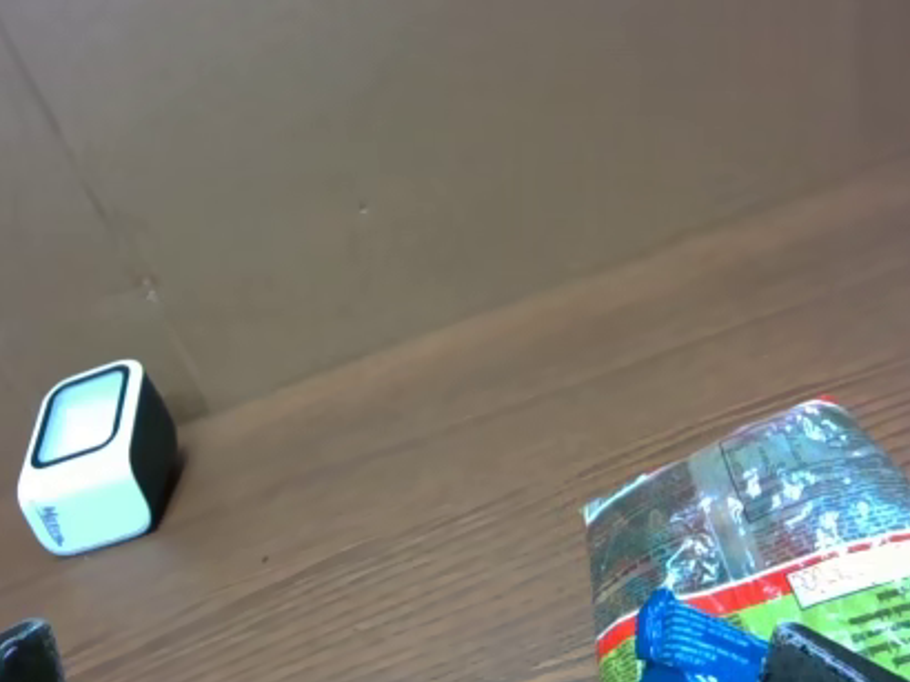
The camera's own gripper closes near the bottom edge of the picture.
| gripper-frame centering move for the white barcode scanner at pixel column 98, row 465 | left 0.211 meters, then down 0.173 meters |
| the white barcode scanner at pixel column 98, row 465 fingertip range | 0.443 meters |
